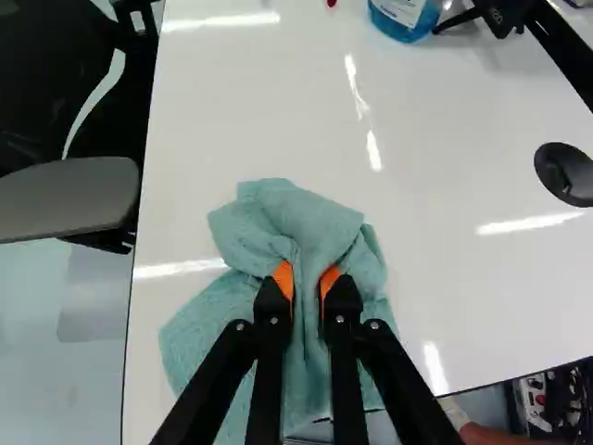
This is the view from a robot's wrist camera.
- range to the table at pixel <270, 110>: 28.4 centimeters
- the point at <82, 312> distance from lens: 93.3 centimeters
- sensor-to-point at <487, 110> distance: 28.5 centimeters
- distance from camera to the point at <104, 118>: 56.4 centimeters
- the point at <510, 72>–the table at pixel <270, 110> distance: 35.1 centimeters
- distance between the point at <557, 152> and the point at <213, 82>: 45.2 centimeters
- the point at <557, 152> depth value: 26.4 centimeters
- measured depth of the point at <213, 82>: 30.0 centimeters
